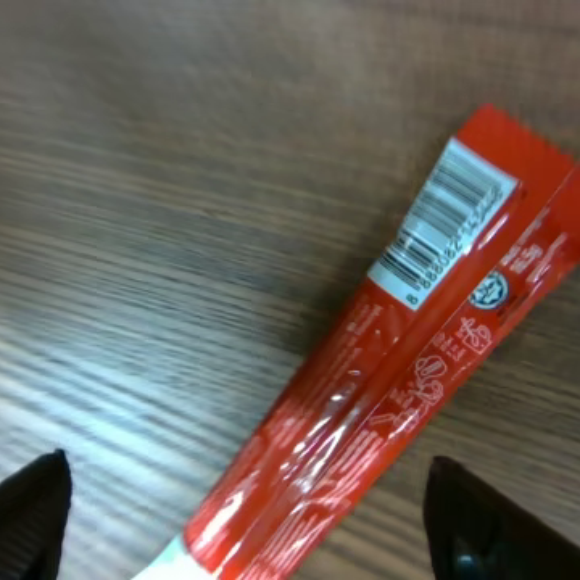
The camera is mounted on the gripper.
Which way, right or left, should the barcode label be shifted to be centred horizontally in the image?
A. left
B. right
A
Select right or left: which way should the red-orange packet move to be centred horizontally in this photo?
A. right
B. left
B
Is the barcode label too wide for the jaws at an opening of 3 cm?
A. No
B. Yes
A
